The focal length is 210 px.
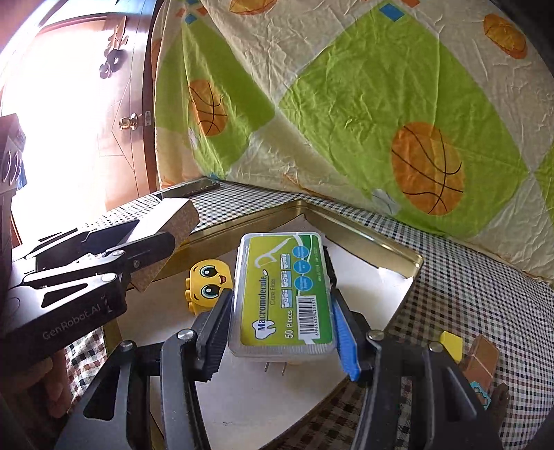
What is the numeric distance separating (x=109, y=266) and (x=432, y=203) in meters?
0.438

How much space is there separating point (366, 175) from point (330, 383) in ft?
1.152

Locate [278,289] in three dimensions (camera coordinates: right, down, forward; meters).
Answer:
(-0.001, 0.026, 0.107)

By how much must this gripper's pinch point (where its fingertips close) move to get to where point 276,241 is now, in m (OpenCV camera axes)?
(-0.003, -0.035, 0.000)

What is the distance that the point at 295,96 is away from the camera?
13.76 inches

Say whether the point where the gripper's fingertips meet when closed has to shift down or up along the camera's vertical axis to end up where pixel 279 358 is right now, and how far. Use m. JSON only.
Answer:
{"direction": "down", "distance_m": 0.019}

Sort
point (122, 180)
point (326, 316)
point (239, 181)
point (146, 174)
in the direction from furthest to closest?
point (122, 180) > point (146, 174) > point (239, 181) > point (326, 316)

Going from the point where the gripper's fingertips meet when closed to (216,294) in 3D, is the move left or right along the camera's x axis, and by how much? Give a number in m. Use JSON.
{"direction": "left", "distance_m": 0.053}

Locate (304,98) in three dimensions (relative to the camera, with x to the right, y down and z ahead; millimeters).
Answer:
(47, -269, 343)

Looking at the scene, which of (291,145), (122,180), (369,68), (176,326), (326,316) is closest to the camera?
(326,316)

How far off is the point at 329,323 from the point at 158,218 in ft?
0.458

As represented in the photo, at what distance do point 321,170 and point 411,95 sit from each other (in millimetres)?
244

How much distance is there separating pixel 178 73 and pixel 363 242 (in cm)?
66.2

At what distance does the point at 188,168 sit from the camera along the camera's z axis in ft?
1.986

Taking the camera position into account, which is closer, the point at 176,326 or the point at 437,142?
the point at 176,326

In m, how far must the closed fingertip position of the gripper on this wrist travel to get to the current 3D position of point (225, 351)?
0.073

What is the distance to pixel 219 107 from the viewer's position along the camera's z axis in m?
0.435

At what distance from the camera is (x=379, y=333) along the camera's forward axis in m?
0.076

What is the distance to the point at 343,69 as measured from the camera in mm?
278

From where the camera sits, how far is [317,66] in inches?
11.66

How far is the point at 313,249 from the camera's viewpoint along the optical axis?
0.125 m

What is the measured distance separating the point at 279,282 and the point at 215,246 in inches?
6.17

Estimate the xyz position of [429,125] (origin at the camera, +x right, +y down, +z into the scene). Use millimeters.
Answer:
(254, -191, 255)

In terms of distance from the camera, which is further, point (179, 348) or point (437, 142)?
point (437, 142)

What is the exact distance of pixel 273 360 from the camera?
90 mm

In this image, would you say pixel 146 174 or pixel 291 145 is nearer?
pixel 291 145

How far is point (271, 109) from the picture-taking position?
40.1 cm
